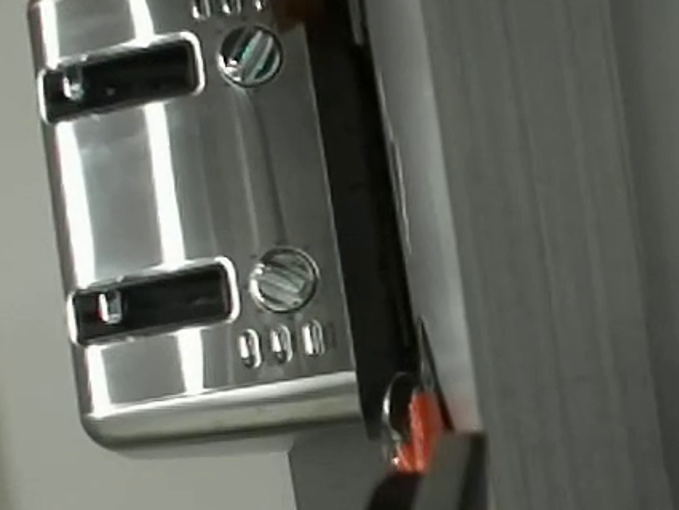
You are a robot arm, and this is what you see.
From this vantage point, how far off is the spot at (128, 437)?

61.4 cm

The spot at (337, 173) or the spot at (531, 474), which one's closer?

the spot at (531, 474)

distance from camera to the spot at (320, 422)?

60.3 cm

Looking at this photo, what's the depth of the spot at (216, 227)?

62.2 cm

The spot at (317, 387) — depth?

59.4 cm

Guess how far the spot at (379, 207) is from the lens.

61.3 cm

